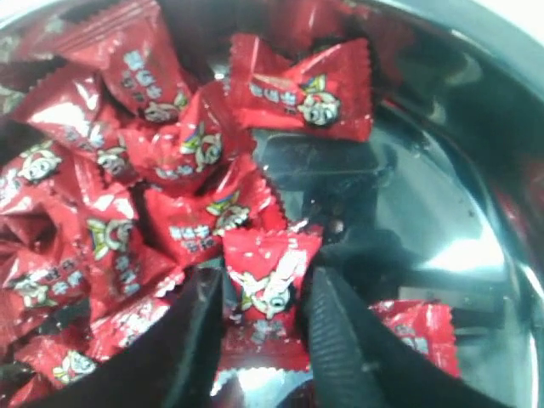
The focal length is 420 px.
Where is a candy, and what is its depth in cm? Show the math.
Position in the image: (318, 97)
Endpoints: (231, 85), (370, 90)
Span in the image = √((370 - 231)² + (90 - 85)²) = 139 px
Actual span ≈ 3.8 cm
Distance = focal length × actual span / span in the image = 420 × 3.8 / 139 = 11.5 cm
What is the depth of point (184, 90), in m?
0.12
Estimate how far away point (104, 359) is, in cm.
12.4
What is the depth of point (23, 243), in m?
0.13
